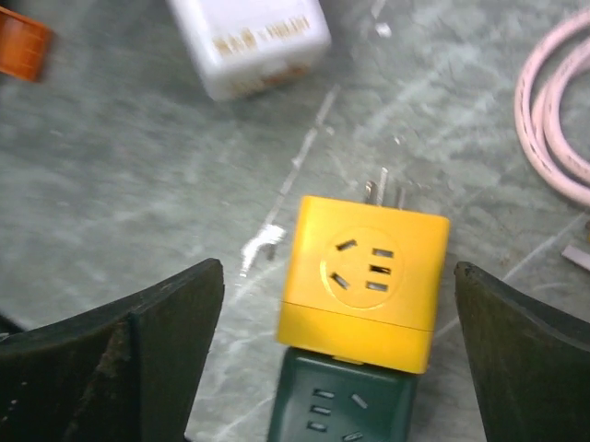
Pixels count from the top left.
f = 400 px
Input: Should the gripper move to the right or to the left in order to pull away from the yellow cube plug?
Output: left
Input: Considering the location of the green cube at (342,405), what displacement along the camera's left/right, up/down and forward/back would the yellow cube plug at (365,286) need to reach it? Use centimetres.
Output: left by 0.9, down by 4.7, forward by 0.3
